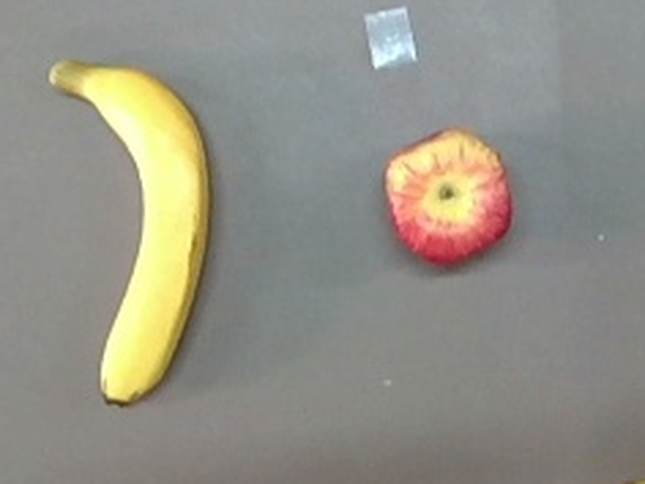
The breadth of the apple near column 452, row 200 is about 0.061 metres.
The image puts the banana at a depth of 0.566 metres.
